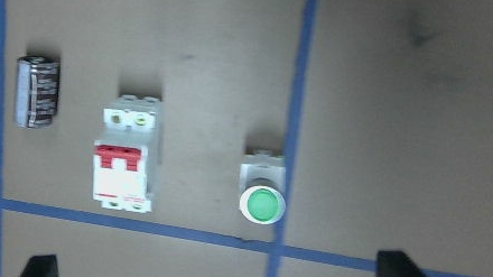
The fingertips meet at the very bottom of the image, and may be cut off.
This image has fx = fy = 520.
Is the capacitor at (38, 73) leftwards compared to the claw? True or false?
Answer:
True
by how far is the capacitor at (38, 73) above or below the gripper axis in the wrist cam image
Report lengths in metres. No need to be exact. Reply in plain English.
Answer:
Moving 0.03 m up aligns it.
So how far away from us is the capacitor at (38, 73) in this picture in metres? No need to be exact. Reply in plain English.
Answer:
I'd say 0.41 m.
